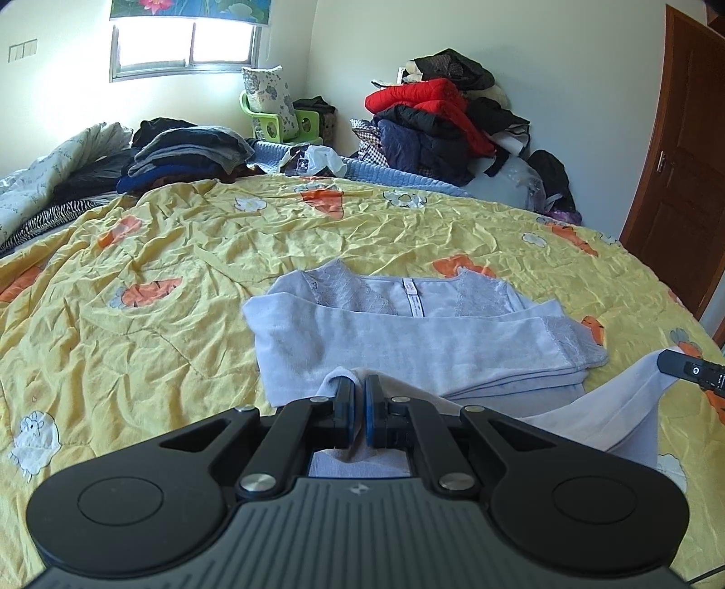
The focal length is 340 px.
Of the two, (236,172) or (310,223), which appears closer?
(310,223)

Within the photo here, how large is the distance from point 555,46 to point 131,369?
8.059 ft

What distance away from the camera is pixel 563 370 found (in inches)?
11.99

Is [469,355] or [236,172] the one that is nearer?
[469,355]

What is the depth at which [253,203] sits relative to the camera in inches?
23.26

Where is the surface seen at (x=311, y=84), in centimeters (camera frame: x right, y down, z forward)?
(-40.3, -183.9, 244.4)

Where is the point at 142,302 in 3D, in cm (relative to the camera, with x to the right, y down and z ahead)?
(-24.9, 0.1, 33.6)

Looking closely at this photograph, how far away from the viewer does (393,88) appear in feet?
5.066

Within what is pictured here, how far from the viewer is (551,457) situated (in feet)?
0.192

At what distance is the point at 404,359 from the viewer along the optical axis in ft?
1.011

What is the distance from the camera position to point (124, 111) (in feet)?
4.593

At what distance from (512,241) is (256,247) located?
471 mm

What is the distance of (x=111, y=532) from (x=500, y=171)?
6.224 ft

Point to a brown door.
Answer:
[679, 158]

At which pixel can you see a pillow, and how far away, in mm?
[267, 90], 1816 mm

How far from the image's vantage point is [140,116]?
1.504 m

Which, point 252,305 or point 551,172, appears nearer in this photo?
point 252,305

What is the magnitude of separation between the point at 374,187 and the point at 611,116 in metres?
1.868

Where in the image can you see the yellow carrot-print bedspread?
(158, 253)

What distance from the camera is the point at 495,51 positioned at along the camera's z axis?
160.9 centimetres
